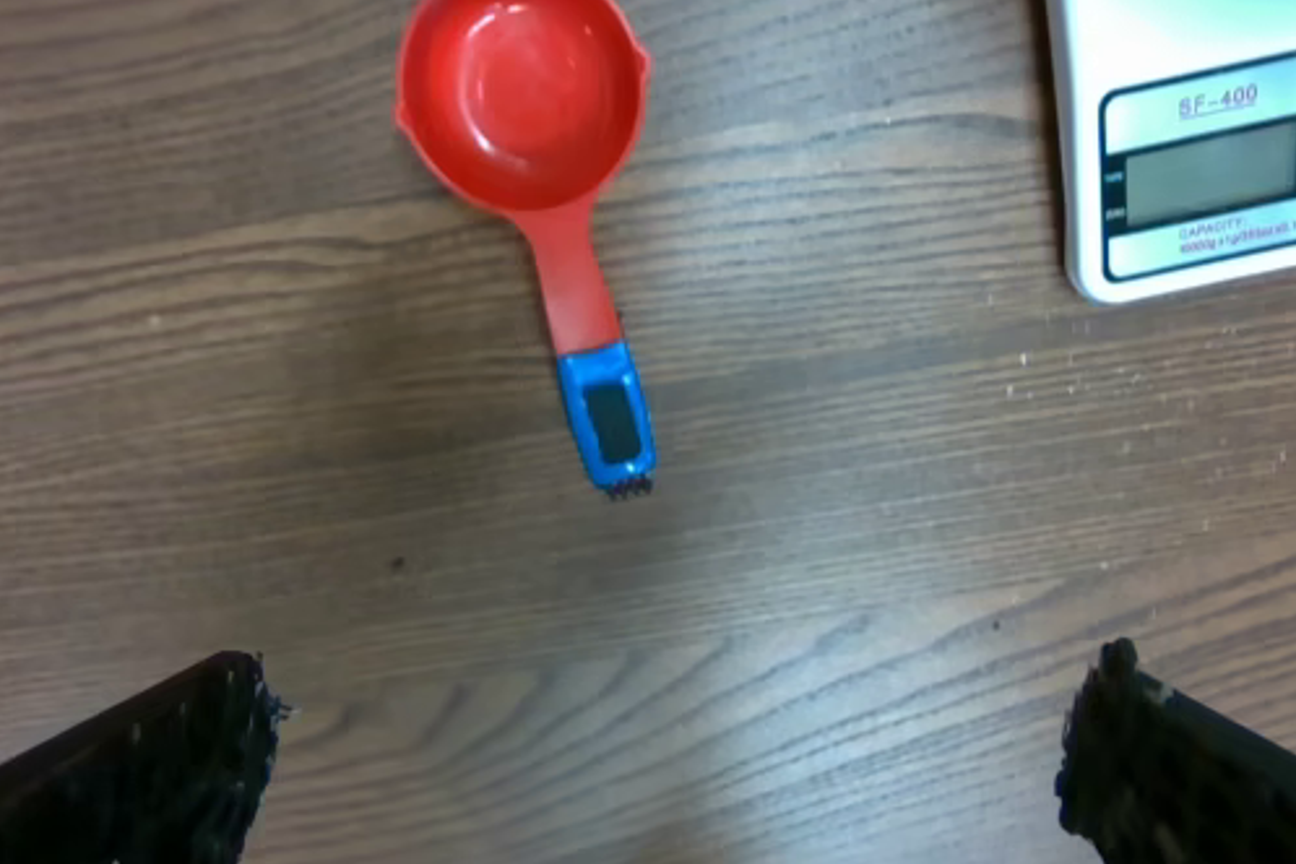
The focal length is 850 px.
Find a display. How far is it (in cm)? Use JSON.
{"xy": [1221, 170], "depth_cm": 24.1}
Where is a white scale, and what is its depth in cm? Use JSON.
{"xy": [1286, 61], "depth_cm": 23.1}
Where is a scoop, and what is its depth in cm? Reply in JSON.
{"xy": [521, 58], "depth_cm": 23.8}
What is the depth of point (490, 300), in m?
0.260
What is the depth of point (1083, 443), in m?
0.278
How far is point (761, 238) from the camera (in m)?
0.259
